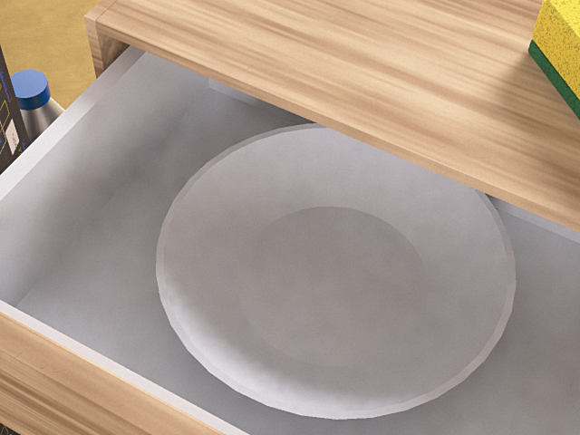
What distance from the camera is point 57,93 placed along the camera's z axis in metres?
2.047

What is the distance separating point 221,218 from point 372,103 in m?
0.088

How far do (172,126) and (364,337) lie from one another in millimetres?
144

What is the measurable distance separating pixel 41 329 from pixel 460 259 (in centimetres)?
17.2

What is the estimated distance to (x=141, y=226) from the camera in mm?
398

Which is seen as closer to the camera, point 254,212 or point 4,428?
point 254,212

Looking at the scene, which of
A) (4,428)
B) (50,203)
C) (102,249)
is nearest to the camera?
(50,203)

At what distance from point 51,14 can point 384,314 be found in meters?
2.018

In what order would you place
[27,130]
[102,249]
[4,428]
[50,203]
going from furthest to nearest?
1. [27,130]
2. [4,428]
3. [102,249]
4. [50,203]

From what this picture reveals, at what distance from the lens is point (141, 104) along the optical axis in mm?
397

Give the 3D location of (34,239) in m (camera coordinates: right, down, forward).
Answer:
(-0.102, 0.009, 0.364)

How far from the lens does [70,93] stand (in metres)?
2.048

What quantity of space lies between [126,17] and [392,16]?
10.7 cm

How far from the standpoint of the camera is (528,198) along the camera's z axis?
1.019 ft

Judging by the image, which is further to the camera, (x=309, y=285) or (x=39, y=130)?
(x=39, y=130)

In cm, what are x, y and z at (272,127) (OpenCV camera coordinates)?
(-0.8, -4.3, 43.6)

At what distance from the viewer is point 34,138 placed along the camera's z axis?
689 millimetres

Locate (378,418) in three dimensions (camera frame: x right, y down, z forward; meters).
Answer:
(0.034, 0.076, 0.345)

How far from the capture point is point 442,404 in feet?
1.145

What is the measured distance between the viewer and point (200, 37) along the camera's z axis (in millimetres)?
357

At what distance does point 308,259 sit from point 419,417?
8.1 cm

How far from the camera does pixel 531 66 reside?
0.351m

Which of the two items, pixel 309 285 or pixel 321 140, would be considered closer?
pixel 309 285
